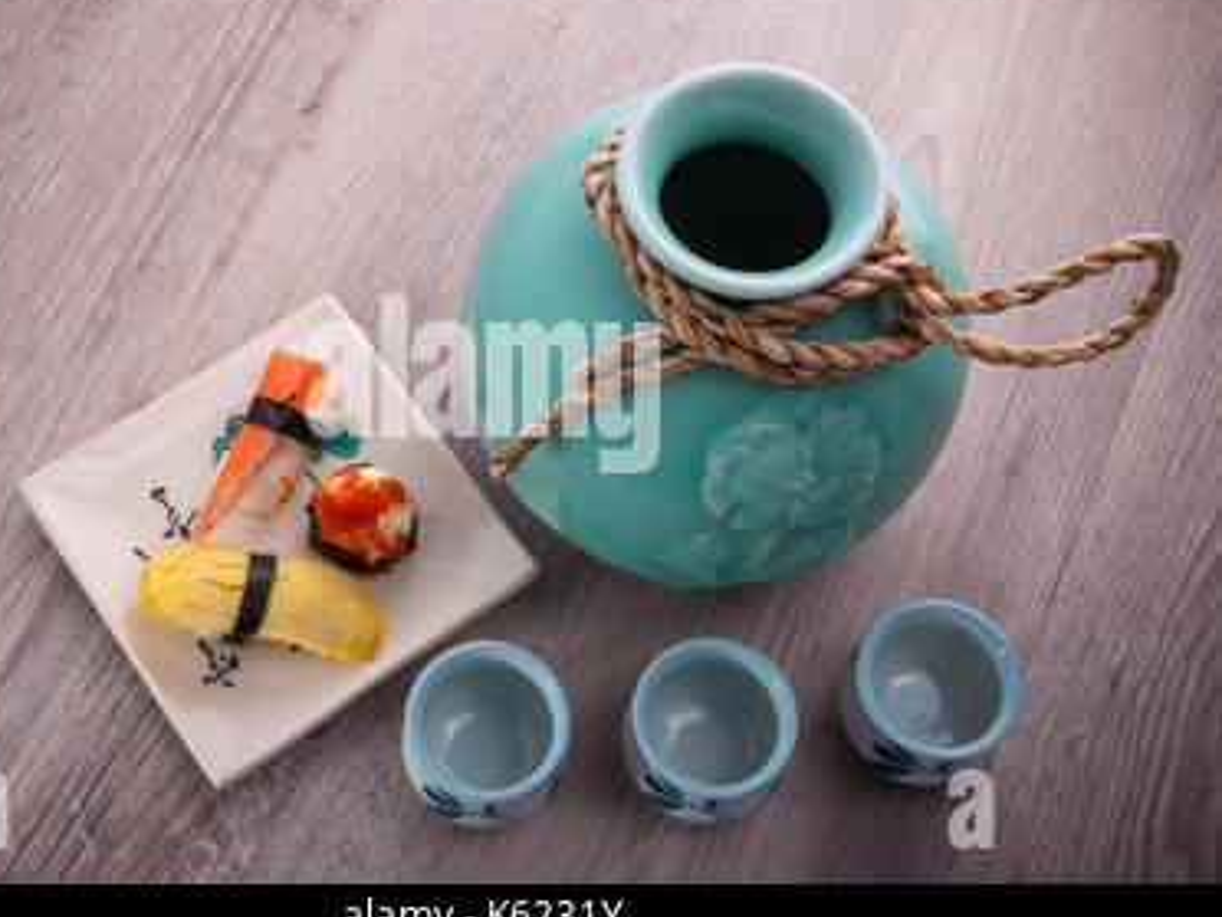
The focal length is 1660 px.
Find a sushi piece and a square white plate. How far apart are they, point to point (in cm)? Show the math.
Sushi piece: pixel (261, 599), depth ≈ 53.1 cm
Square white plate: pixel (172, 488), depth ≈ 56.7 cm
Difference in the image plane ≈ 4.9 cm
Depth difference = 56.7 - 53.1 = 3.6 cm
Distance = √(difference in the image plane² + depth difference²) = √(4.9² + 3.6²) = 6.1 cm
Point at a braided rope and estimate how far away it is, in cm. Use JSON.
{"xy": [780, 320], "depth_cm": 41.9}
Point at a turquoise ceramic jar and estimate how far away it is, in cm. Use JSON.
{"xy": [714, 419], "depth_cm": 44.0}
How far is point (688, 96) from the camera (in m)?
0.423
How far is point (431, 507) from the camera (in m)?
0.566
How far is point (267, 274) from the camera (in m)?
0.602
